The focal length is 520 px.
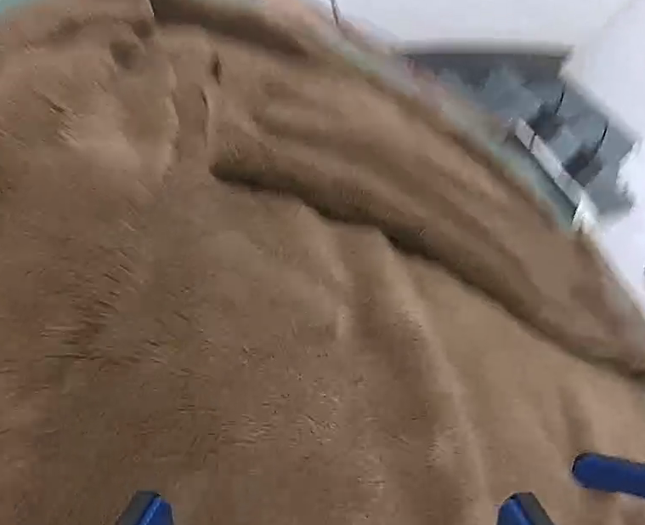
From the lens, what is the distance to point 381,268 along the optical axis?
0.254m

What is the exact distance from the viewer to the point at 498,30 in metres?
2.124

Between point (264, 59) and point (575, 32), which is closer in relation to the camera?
point (264, 59)

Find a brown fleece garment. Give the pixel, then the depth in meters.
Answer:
(141, 326), 0.154 meters

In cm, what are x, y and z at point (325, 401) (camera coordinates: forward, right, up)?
(17.6, 0.1, -4.8)

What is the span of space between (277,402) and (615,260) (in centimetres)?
182.4

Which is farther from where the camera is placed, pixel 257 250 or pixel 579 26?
pixel 579 26

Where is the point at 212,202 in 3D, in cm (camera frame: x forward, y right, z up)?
(21.7, -4.6, 2.6)

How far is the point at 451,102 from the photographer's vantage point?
0.835 meters

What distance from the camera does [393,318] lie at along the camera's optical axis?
231 mm

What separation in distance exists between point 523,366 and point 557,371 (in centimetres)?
4.5

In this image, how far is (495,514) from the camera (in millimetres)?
176

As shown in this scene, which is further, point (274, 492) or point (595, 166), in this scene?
point (595, 166)

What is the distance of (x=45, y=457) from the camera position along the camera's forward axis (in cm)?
10.5

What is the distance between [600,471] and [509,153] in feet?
2.176

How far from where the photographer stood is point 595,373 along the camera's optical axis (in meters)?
0.347

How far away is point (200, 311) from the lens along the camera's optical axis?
173mm

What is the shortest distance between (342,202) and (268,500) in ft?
0.578
